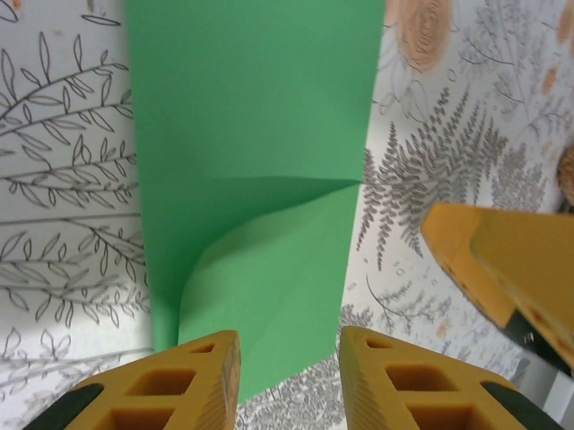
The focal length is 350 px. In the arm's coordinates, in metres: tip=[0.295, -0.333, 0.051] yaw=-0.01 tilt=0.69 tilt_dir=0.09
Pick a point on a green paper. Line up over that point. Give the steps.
Green paper: at (252, 90)
Where the gripper would land: (217, 285)
Offset right in the image: about 0.018 m
Offset up in the image: about 0.062 m
Image right, in the arm's axes = (cos(yaw), sin(yaw)) = (cos(-0.01), sin(-0.01)) = (1.000, -0.010)
Image up, in the arm's axes = (-sin(yaw), cos(yaw)) = (0.010, 1.000)
Move = offset right * image right + offset up * image up = 0.018 * (1.000, -0.010) + 0.062 * (0.010, 1.000) = (0.019, 0.062) m
Goal = tip + move = (0.295, -0.333) + (0.019, 0.062) = (0.314, -0.271) m
Length of the move = sqrt(0.019^2 + 0.062^2) = 0.065 m
Lined up already (within 0.02 m)? 0.065 >= 0.02, so no
